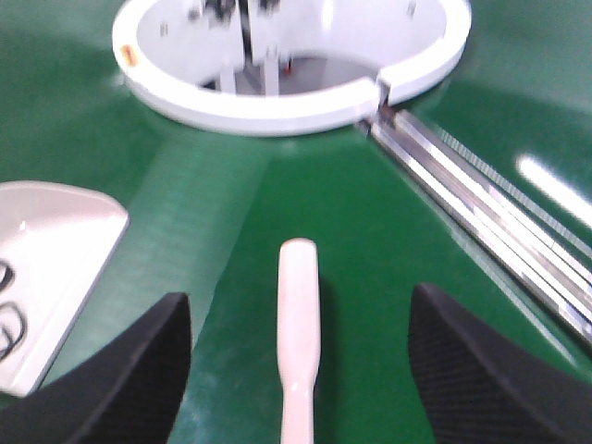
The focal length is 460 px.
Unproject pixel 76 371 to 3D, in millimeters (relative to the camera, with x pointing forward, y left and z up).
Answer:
(79, 37, -28)

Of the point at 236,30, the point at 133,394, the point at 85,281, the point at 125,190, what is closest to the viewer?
the point at 133,394

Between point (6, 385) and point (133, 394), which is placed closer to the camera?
point (133, 394)

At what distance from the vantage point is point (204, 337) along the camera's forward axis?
0.460 m

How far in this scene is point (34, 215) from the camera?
0.567 m

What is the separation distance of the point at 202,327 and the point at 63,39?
2.276 ft

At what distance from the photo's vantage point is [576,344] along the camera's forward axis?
1.457 feet

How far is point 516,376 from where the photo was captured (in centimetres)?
7.6

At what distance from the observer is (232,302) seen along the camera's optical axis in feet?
1.594

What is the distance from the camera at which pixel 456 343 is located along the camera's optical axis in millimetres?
89

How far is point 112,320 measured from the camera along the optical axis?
1.564 ft

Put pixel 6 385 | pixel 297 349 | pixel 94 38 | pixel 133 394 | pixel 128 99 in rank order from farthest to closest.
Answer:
pixel 94 38 > pixel 128 99 > pixel 6 385 > pixel 297 349 > pixel 133 394

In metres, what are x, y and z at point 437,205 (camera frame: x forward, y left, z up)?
(0.575, -0.177, 0.000)

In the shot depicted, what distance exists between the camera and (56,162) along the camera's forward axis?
64.4 centimetres

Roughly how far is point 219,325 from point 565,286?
1.201 feet

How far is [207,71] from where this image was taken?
1049 millimetres

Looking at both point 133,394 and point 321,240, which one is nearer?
point 133,394

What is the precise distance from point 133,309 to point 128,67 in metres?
0.423

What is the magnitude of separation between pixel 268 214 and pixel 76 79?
18.17 inches

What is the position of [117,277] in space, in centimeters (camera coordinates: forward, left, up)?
(51.1, 19.9, -8.0)

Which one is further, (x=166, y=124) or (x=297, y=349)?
(x=166, y=124)

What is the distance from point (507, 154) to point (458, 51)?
22.4 cm

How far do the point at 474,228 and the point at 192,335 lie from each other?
1.130 feet
